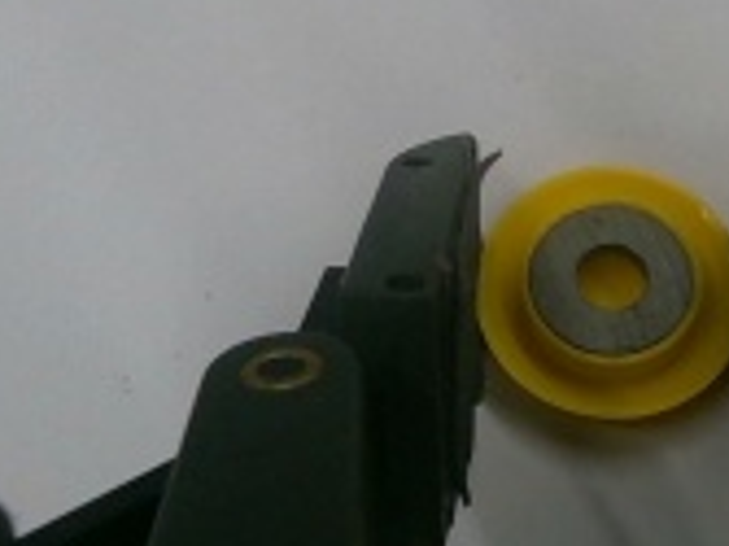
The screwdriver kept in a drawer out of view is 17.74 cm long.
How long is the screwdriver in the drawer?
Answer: The screwdriver is 17.74 cm long.
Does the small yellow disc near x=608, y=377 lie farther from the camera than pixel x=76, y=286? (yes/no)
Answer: no
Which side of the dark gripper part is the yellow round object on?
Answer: The right side
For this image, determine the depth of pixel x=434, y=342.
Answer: Pixel x=434, y=342 is at a depth of 7.5 cm.
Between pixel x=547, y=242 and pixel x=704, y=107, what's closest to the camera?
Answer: Comparing pixel x=547, y=242 with pixel x=704, y=107, the nearer to the camera is pixel x=547, y=242.
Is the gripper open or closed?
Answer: It can't be told from this photo, because only one side of the gripper is clearly in view.
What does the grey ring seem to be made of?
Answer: Metal
